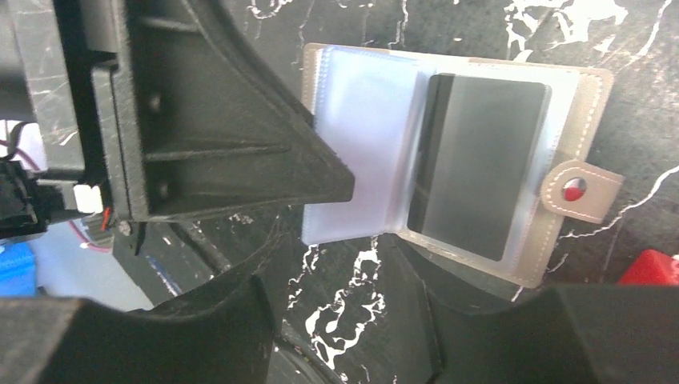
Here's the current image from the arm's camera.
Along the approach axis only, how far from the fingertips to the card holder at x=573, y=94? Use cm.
Along the tool axis, the card holder at x=573, y=94 sits beyond the tool tip by 3.8 cm.
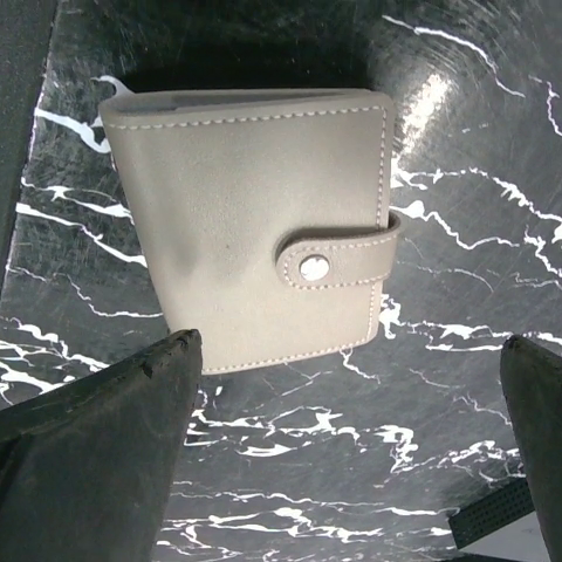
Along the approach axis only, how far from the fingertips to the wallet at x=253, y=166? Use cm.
Along the tool axis, the wallet at x=253, y=166 sits beyond the tool tip by 3.2 cm.
